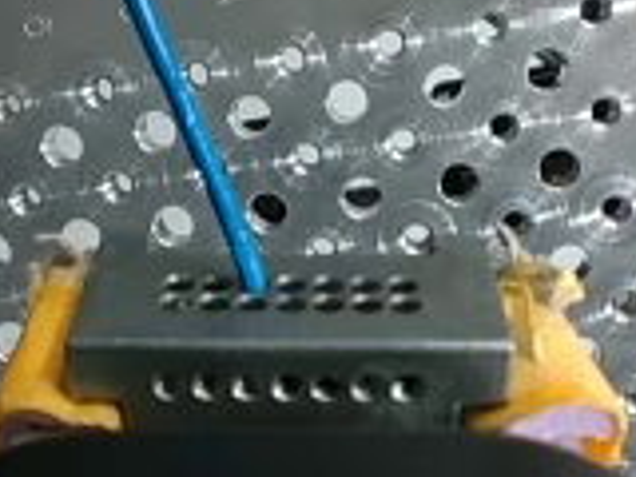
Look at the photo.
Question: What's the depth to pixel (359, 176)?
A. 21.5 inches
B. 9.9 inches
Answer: B

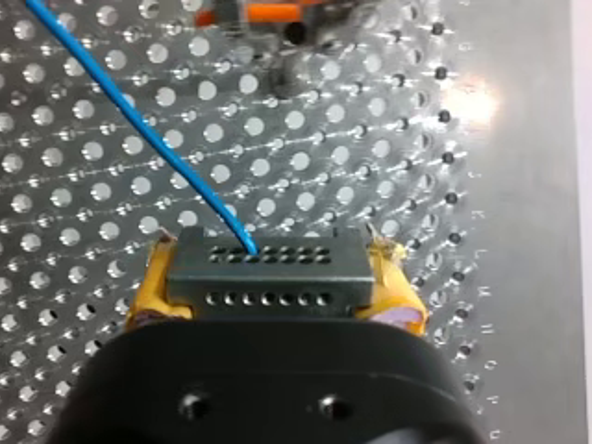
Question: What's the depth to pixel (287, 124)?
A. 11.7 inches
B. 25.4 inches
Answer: A

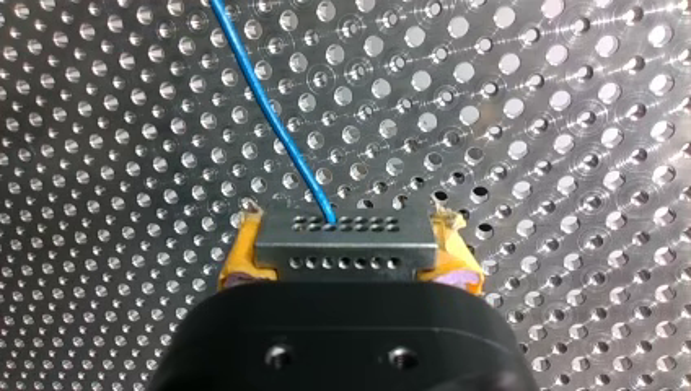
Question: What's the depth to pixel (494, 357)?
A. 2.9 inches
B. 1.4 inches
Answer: A

